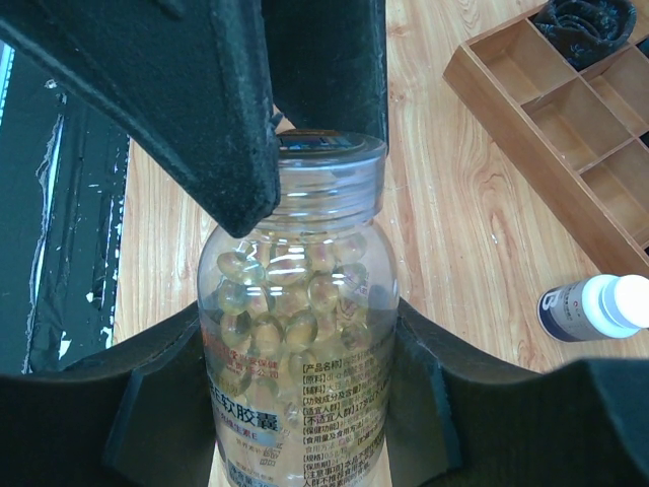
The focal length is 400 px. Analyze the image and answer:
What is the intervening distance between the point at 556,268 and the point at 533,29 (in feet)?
0.821

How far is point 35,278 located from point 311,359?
1.137ft

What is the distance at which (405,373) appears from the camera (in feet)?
0.300

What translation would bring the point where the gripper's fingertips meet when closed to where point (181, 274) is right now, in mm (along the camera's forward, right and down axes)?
(198, -117, 10)

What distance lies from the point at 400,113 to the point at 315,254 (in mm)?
378

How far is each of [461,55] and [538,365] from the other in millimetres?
310

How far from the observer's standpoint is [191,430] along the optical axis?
0.096 m

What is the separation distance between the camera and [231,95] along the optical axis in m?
0.058

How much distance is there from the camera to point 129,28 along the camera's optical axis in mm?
61

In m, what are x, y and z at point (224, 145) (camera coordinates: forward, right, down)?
(0.063, -0.015, -0.015)

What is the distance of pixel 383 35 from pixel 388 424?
0.103 metres

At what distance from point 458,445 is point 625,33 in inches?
19.29

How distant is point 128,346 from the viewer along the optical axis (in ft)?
0.287

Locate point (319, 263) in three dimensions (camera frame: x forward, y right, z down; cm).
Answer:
(8.0, 0.0, 0.5)

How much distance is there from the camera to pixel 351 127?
104 millimetres

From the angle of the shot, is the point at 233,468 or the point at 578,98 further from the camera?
the point at 578,98

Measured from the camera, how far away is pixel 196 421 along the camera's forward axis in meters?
0.101

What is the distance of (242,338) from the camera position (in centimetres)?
8.3

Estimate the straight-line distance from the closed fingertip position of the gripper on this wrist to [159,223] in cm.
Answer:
25.6

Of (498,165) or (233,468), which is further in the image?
(498,165)

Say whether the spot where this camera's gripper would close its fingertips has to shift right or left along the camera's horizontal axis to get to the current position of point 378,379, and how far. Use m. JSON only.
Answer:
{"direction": "right", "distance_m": 0.020}

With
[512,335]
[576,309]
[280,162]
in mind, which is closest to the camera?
[280,162]

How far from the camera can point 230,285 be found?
0.084 m

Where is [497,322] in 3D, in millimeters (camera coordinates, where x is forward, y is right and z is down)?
(361, 162, 75)

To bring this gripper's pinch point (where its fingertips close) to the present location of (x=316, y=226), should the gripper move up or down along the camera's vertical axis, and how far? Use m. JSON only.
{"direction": "up", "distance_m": 0.022}

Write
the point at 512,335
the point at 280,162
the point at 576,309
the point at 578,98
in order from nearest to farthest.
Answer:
the point at 280,162 → the point at 576,309 → the point at 512,335 → the point at 578,98

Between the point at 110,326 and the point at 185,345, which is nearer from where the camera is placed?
the point at 185,345
